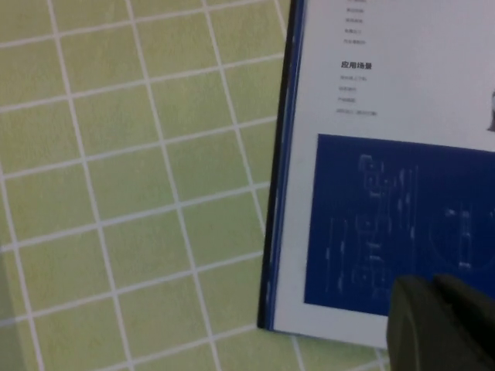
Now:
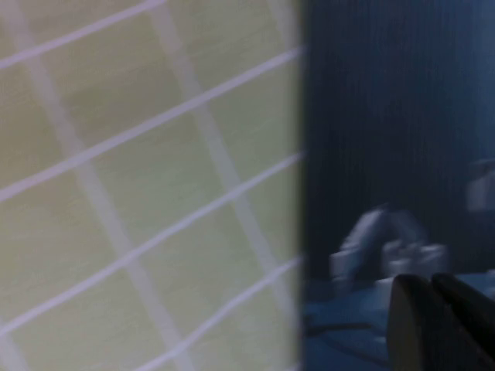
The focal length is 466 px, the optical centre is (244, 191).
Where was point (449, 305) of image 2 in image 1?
on the gripper
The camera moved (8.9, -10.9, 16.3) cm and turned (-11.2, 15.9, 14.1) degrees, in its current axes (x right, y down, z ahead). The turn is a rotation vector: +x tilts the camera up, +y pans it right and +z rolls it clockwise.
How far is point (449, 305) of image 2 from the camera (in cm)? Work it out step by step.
In image 1: it moves with the camera, so can't triangulate
Estimated depth ≈ 9.5 cm
